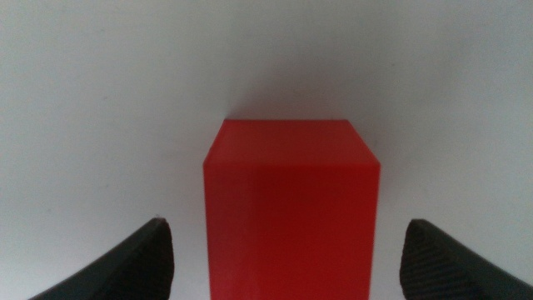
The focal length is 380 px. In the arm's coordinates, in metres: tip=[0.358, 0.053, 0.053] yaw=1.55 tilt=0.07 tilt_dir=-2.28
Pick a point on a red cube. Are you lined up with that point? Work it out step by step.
Red cube: at (291, 170)
Where the gripper would land: (287, 249)
Error right in the image: about 0.000 m
Error up in the image: about 0.028 m
Image right, in the arm's axes = (cos(yaw), sin(yaw)) = (cos(1.55), sin(1.55)) = (0.021, 1.000)
Image up, in the arm's axes = (-sin(yaw), cos(yaw)) = (-1.000, 0.021)
Move = error right * image right + error up * image up = 0.000 * (0.021, 1.000) + 0.028 * (-1.000, 0.021) = (-0.028, 0.001) m
Target = tip + move = (0.358, 0.053) + (-0.028, 0.001) = (0.330, 0.054) m
Length of the move = sqrt((-0.028)^2 + 0.001^2) = 0.028 m
Lined up (within 0.02 m)? 0.028 >= 0.02, so no
